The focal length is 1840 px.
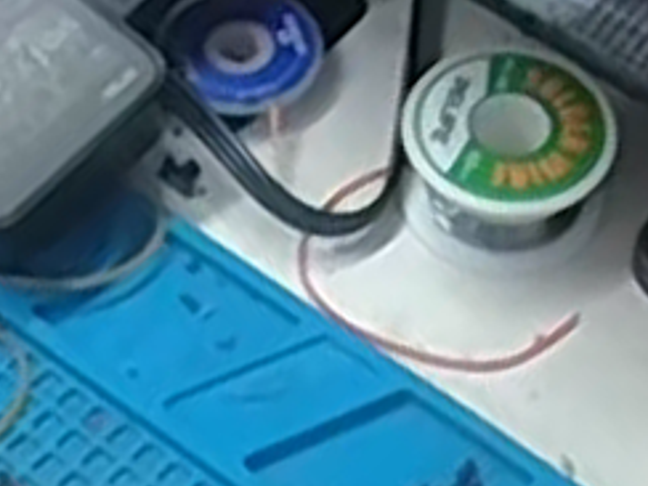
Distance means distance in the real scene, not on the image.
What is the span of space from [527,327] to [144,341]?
9.5 centimetres

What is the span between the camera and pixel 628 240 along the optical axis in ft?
1.54

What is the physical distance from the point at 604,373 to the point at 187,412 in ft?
0.34

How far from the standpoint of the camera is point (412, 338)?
461mm

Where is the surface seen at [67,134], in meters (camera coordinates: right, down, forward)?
(-0.062, -0.027, 0.452)

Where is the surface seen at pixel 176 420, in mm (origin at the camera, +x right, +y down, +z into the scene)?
(-35, 42, 442)

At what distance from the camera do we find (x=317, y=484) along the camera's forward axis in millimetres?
431

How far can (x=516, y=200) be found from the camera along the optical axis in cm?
45.5

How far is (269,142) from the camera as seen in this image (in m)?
0.49

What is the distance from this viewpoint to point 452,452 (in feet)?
1.43

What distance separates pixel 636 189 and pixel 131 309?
0.435ft

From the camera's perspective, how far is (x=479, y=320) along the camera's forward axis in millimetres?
464

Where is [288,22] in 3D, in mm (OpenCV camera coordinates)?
(-10, -61, 510)

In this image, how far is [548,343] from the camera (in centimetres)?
46.0

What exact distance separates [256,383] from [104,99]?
0.08 meters

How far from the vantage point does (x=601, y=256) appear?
0.47 metres
